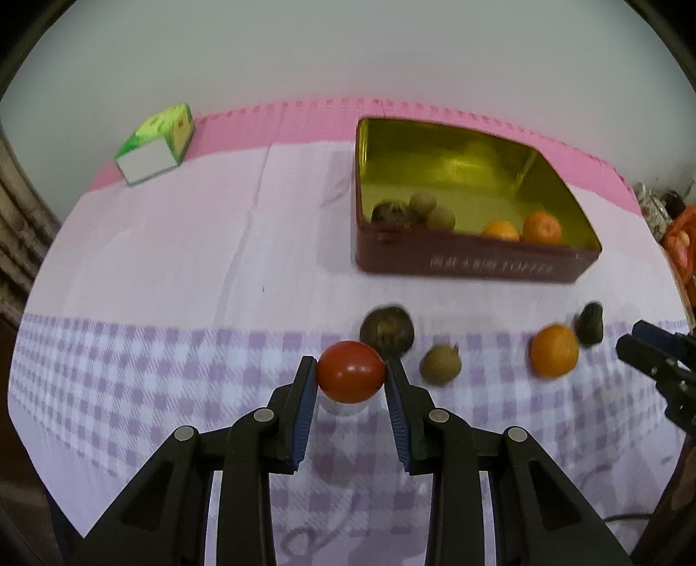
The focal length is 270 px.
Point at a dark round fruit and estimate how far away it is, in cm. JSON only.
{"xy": [387, 333], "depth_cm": 16.2}
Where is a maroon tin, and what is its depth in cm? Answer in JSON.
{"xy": [470, 261], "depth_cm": 18.2}
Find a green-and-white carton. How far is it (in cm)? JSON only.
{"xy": [157, 144], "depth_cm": 24.5}
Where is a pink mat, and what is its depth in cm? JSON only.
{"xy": [305, 122], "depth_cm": 32.2}
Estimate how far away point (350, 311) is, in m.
0.19
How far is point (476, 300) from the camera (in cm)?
19.6
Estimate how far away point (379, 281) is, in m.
0.20
